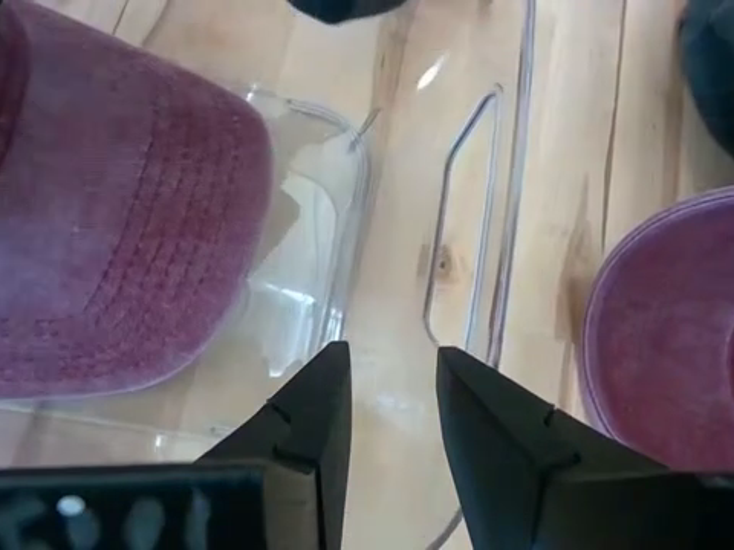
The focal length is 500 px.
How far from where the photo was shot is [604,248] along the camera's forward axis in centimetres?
25.3

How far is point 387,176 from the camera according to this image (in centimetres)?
22.6

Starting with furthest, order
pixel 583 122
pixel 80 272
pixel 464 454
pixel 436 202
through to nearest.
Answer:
1. pixel 583 122
2. pixel 436 202
3. pixel 80 272
4. pixel 464 454

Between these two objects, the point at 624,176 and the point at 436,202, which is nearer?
the point at 436,202

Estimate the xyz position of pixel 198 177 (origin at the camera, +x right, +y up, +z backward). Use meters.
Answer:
(-0.054, 0.031, -0.155)

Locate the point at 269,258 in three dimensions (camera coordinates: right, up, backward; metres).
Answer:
(-0.040, 0.007, -0.204)

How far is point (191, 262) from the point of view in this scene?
6.06 inches

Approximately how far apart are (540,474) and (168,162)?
5.38 inches

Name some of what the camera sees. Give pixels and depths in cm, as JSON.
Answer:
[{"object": "brim", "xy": [63, 229], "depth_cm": 13.9}]

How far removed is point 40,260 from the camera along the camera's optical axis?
13.7 centimetres

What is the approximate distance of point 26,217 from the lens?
134 millimetres

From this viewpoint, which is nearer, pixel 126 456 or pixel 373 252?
pixel 126 456

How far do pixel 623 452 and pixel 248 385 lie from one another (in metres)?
0.15

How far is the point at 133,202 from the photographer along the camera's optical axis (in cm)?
14.6

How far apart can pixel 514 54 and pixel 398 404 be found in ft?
0.62

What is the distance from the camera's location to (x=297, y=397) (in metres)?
0.08

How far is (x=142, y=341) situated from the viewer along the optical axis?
0.511ft

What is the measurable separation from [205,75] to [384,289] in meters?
0.12
